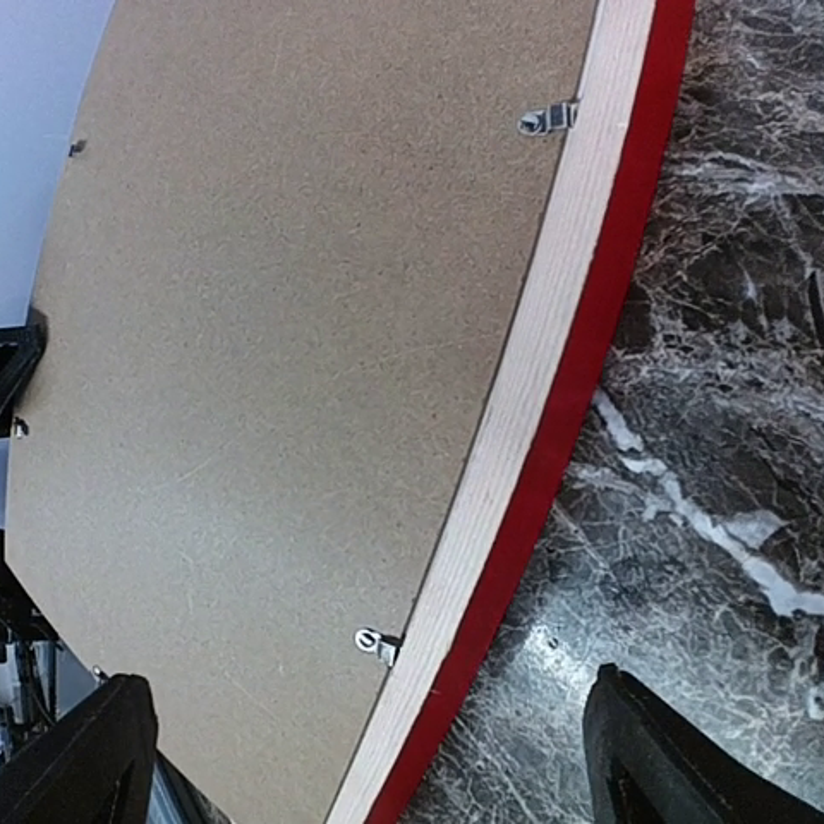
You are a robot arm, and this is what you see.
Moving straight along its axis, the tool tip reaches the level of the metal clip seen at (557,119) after 10.0 cm.
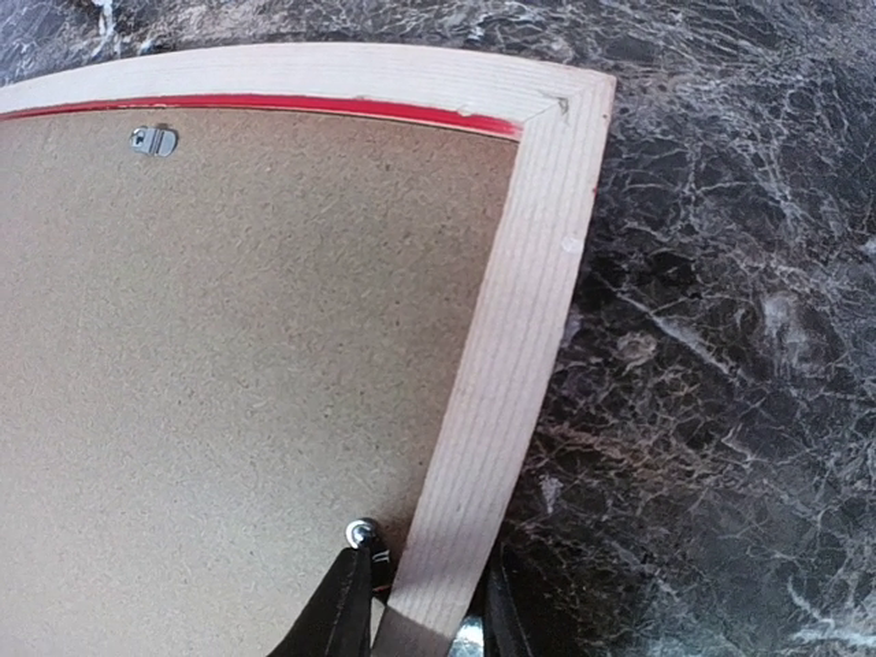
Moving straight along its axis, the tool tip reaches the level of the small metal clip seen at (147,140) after 6.6 cm.
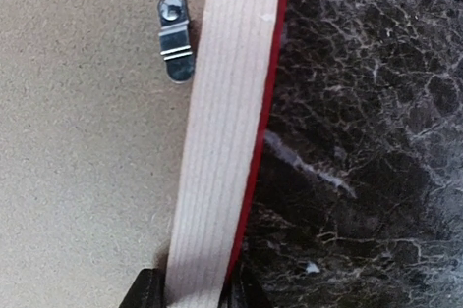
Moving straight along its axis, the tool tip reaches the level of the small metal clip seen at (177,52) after 2.6 cm.
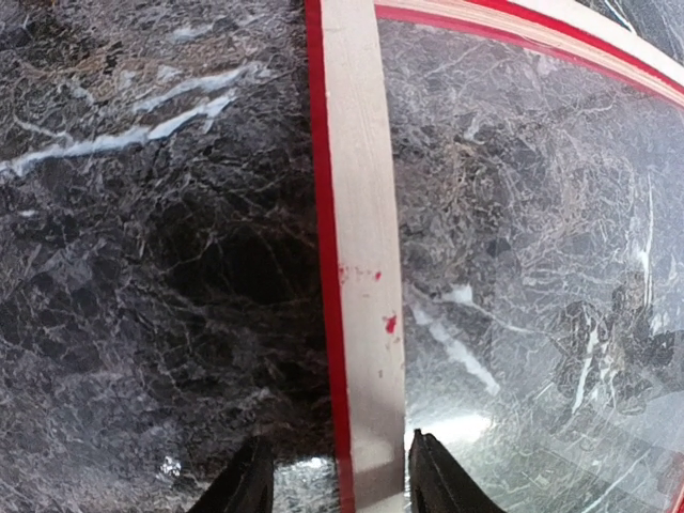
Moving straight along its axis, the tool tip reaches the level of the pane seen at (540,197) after 5.7 cm.
